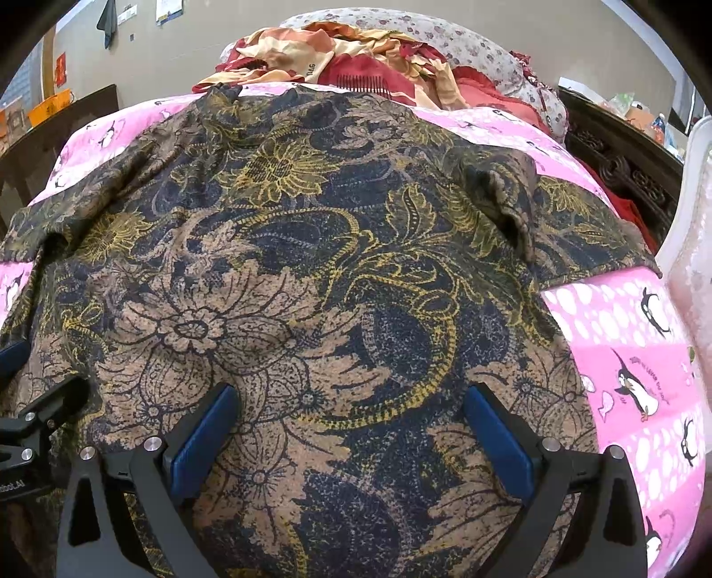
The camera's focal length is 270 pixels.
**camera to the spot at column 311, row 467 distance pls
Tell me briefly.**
The spot at column 311, row 467 sits about 3.3 inches away.

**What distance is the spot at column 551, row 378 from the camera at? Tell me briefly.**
4.2 inches.

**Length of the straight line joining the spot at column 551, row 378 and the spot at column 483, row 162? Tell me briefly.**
Around 5.9 inches.

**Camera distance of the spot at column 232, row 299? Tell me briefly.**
It's roughly 5.0 inches from the lens.

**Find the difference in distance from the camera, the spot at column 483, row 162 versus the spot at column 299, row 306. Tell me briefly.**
About 1.3 inches.

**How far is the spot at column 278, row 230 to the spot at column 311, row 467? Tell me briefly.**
Around 5.2 inches.

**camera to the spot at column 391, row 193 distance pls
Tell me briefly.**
7.1 inches or so.

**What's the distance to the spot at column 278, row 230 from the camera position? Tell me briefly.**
It's 6.3 inches away.

